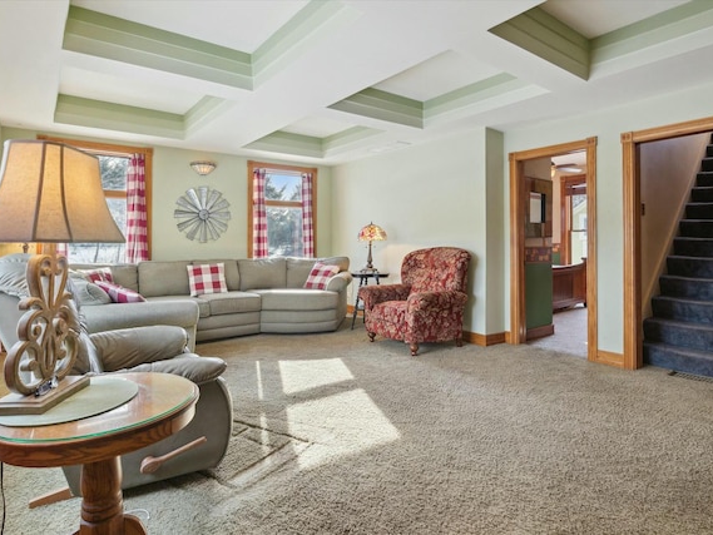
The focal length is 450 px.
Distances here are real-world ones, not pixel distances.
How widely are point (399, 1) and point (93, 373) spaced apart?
225 centimetres

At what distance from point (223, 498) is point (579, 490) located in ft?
5.06

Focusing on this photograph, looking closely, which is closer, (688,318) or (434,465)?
(434,465)

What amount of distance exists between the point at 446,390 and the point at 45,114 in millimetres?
4454

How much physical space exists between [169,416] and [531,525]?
1404 millimetres

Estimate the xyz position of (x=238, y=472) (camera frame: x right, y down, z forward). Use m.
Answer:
(-0.56, 0.97, 2.10)

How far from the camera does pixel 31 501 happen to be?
183 centimetres

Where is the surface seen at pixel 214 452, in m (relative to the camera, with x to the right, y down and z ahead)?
(-0.65, 0.86, 2.05)

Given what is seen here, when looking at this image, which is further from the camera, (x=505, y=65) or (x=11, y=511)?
(x=505, y=65)

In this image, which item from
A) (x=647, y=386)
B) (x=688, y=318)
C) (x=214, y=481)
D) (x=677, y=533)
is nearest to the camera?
(x=677, y=533)

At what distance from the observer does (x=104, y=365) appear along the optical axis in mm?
2252

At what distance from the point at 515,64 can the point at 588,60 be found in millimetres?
666

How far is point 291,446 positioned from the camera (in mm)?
2378

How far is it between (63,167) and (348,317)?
5.46m

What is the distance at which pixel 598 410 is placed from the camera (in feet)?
9.63

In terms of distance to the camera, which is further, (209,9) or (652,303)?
(652,303)

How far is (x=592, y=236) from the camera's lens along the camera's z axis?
4180 mm

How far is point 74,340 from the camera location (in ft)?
4.68

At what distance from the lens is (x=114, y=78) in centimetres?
388

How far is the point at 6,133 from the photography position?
461cm

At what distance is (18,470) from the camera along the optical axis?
215 cm

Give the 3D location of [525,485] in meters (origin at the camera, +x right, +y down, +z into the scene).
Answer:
(0.75, 0.97, 2.01)

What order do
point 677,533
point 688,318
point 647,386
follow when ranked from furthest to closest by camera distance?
point 688,318 → point 647,386 → point 677,533
